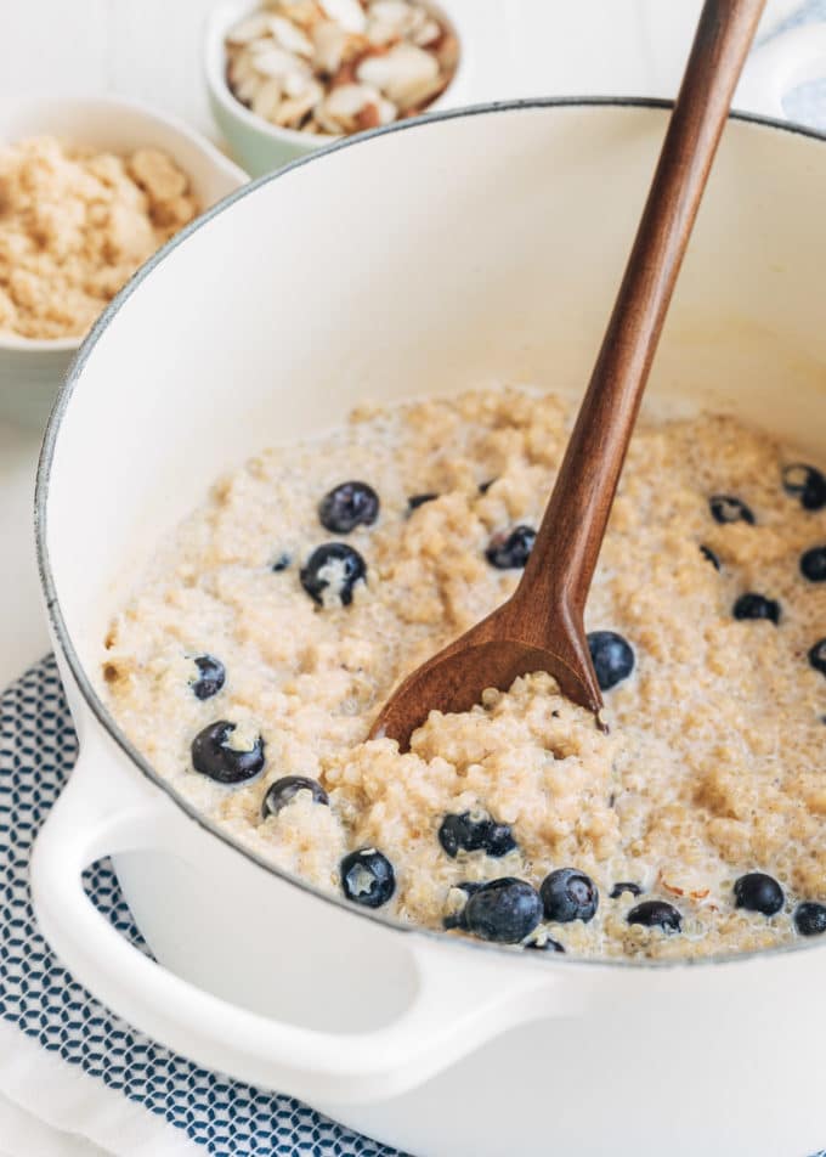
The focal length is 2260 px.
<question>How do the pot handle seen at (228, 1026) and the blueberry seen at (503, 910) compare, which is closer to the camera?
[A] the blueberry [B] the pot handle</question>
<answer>[B]</answer>
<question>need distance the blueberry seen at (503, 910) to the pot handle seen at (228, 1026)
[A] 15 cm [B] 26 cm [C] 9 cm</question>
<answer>[C]</answer>
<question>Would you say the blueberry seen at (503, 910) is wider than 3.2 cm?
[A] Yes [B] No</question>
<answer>[B]</answer>
